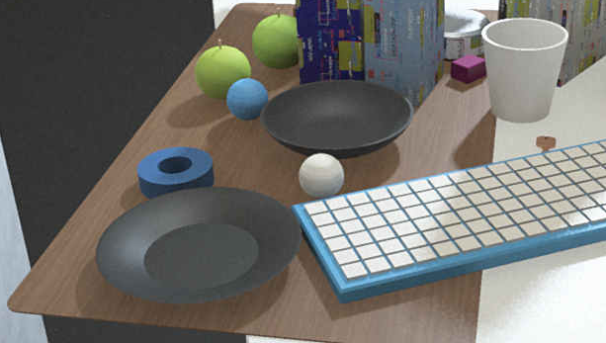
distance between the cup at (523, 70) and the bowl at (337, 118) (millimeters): 191
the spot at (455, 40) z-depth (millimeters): 1084
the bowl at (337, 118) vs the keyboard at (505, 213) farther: bowl
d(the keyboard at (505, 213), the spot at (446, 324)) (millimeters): 138
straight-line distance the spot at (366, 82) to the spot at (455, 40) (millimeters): 151
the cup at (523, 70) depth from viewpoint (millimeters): 925
